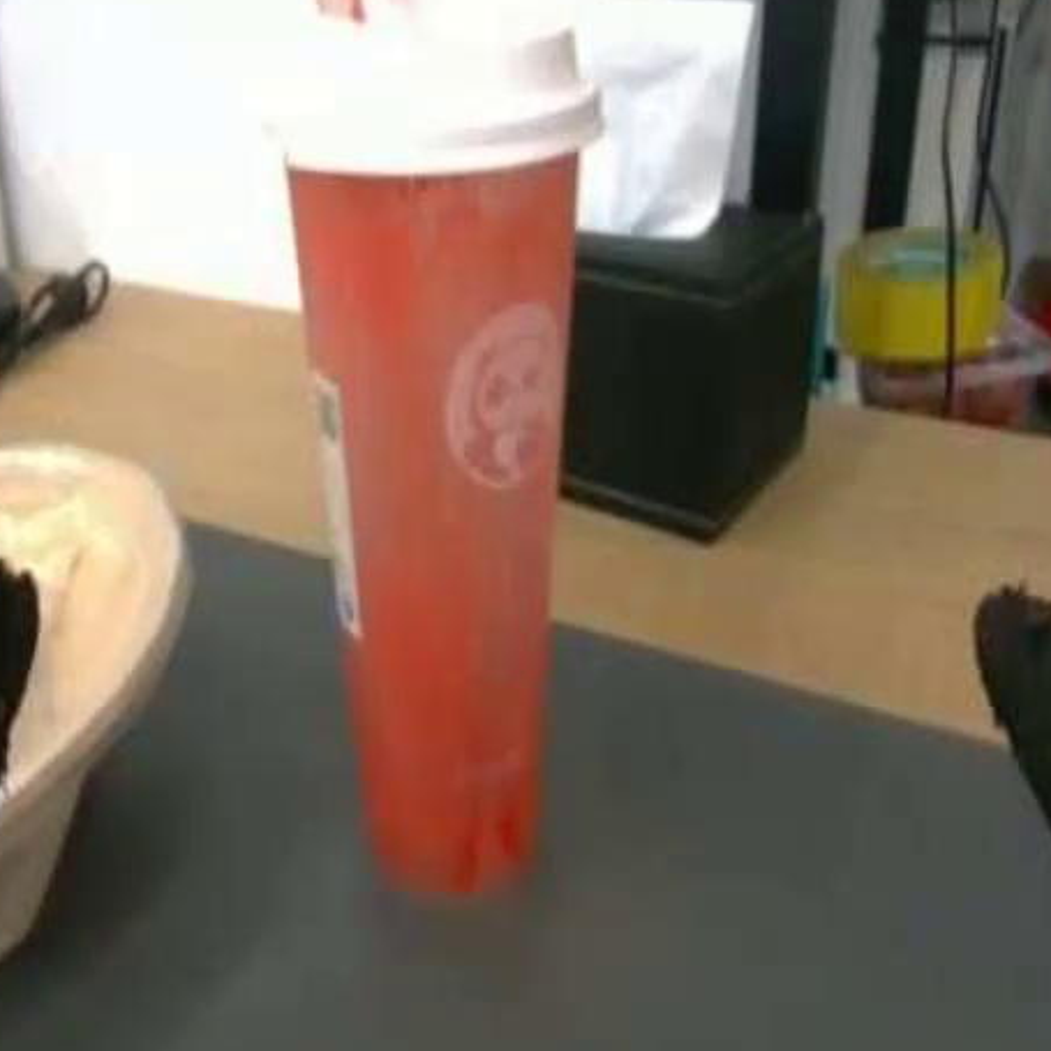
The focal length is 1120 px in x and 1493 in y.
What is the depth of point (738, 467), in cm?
53.4
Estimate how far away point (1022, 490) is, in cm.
56.4
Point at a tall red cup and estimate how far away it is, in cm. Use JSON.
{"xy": [435, 213], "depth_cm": 26.4}
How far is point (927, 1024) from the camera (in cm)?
30.8
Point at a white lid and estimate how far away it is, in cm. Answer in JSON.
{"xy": [375, 98], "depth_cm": 26.0}
